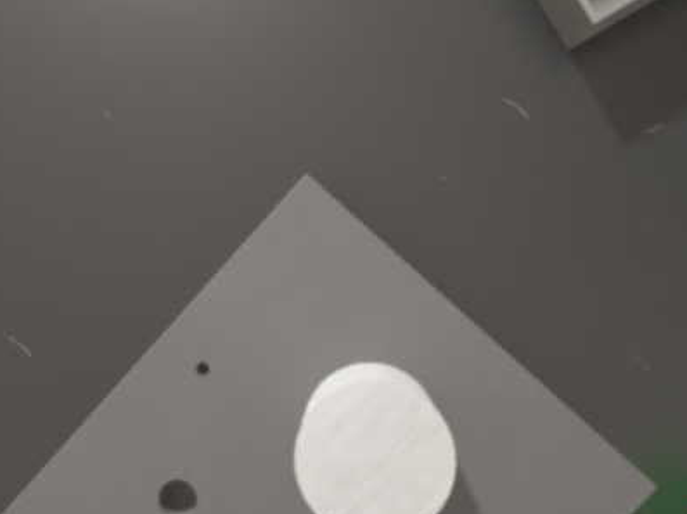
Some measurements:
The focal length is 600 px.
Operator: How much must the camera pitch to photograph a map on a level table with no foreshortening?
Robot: around 2°
